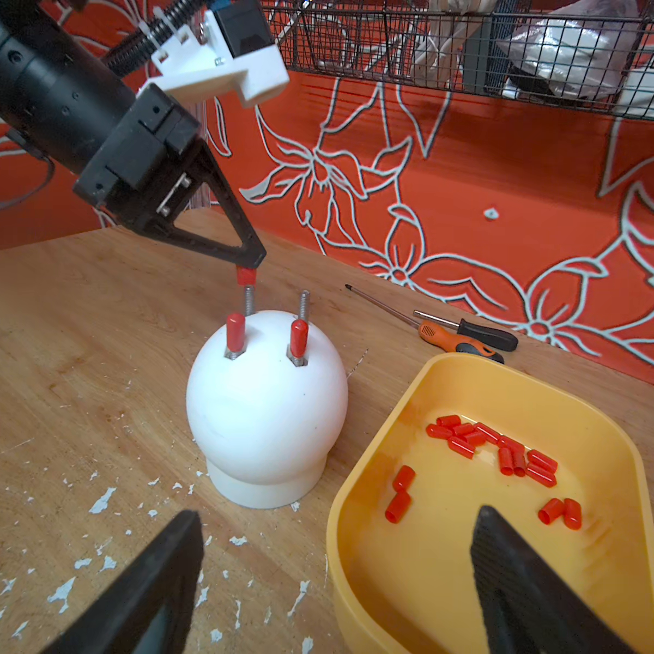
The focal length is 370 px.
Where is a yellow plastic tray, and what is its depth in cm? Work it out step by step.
Pixel: (401, 568)
Opposite edges: (333, 503), (648, 503)
Size in the image = 648 − 333 = 315 px
Actual size ≈ 20.4 cm
Depth = focal length × actual size ÷ size in the image = 370 × 20.4 ÷ 315 = 24.0 cm
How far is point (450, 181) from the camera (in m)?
0.550
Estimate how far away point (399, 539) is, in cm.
26.3
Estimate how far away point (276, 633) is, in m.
0.213
